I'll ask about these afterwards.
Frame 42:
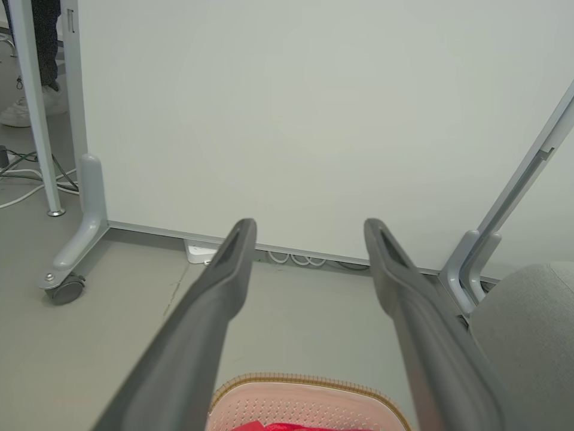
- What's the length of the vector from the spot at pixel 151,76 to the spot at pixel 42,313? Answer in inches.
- Roughly 19.5 inches
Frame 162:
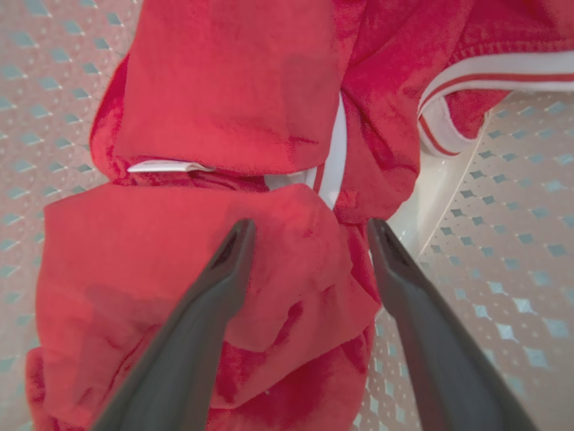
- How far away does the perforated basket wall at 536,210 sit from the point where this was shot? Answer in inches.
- Roughly 4.3 inches
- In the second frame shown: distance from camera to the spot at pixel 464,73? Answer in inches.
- Roughly 4.8 inches
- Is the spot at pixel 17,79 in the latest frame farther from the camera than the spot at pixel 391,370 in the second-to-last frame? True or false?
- False
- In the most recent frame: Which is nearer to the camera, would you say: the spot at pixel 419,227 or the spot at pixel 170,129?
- The spot at pixel 170,129
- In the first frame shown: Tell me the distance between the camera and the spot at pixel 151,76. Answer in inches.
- Roughly 21.9 inches
